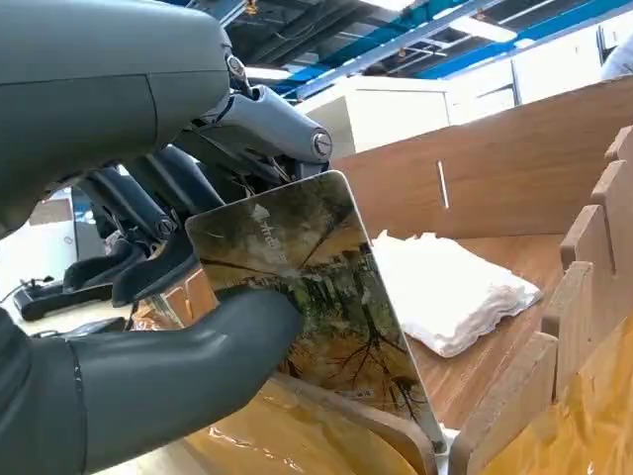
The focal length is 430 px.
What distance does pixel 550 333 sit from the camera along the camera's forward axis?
8.6cm

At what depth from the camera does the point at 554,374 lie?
0.285 feet

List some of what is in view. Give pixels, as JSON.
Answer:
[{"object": "card", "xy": [316, 287]}]

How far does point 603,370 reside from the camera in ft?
0.35

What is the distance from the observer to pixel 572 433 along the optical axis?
3.74 inches

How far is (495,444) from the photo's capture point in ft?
0.24

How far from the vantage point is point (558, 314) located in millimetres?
86
